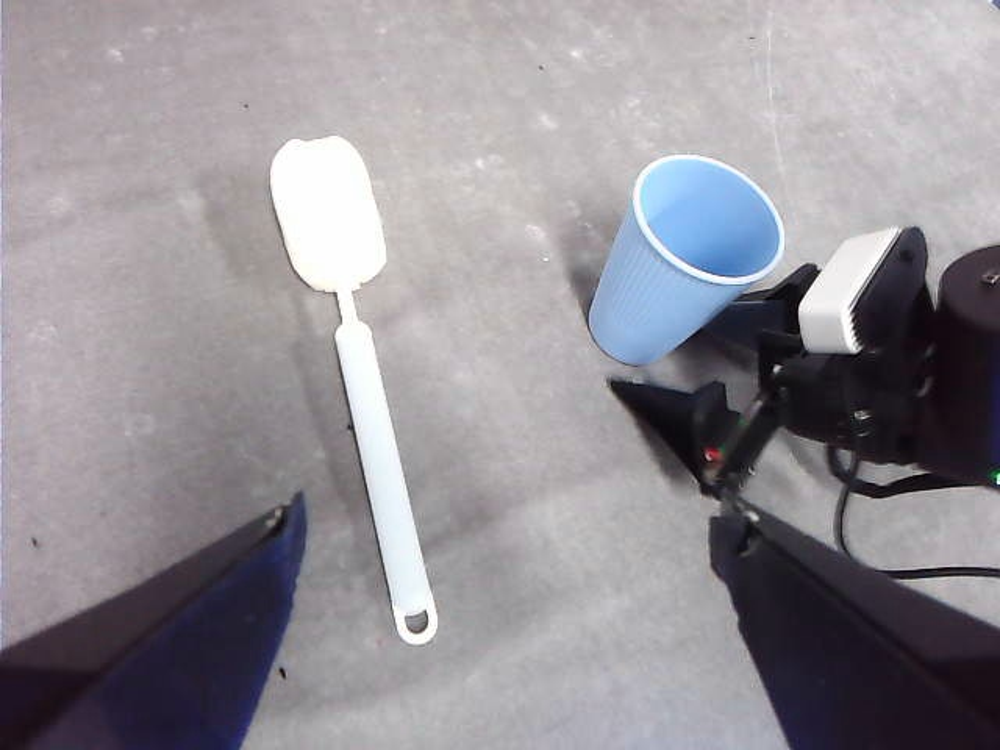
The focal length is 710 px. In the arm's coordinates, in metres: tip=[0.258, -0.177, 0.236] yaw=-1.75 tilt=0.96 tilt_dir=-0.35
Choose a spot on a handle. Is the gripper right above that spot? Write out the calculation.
Handle: pixel (411, 597)
Going straight down, the gripper lands at: (398, 708)
Offset right in the picture: about 0.001 m
Offset up in the picture: about 0.045 m
Picture right, in the arm's axes = (cos(yaw), sin(yaw)) = (cos(-1.75), sin(-1.75)) = (-0.178, -0.984)
Picture up, in the arm's axes = (-sin(yaw), cos(yaw)) = (0.984, -0.178)
Move = offset right * picture right + offset up * picture up = 0.001 * (-0.178, -0.984) + 0.045 * (0.984, -0.178) = (0.044, -0.009) m
Target = tip + move = (0.258, -0.177) + (0.044, -0.009) = (0.302, -0.186) m
Distance to move = sqrt(0.044^2 + (-0.009)^2) = 0.045 m
Lined up (within 0.02 m)? 0.045 >= 0.02, so no
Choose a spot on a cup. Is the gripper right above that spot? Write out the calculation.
Cup: pixel (699, 238)
Going straight down, the gripper lands at: (398, 708)
Offset right in the picture: about 0.150 m
Offset up in the picture: about 0.246 m
Picture right, in the arm's axes = (cos(yaw), sin(yaw)) = (cos(-1.75), sin(-1.75)) = (-0.178, -0.984)
Picture up, in the arm's axes = (-sin(yaw), cos(yaw)) = (0.984, -0.178)
Move = offset right * picture right + offset up * picture up = 0.150 * (-0.178, -0.984) + 0.246 * (0.984, -0.178) = (0.215, -0.191) m
Target = tip + move = (0.258, -0.177) + (0.215, -0.191) = (0.473, -0.368) m
Distance to move = sqrt(0.215^2 + (-0.191)^2) = 0.288 m
Lined up (within 0.02 m)? 0.288 >= 0.02, so no
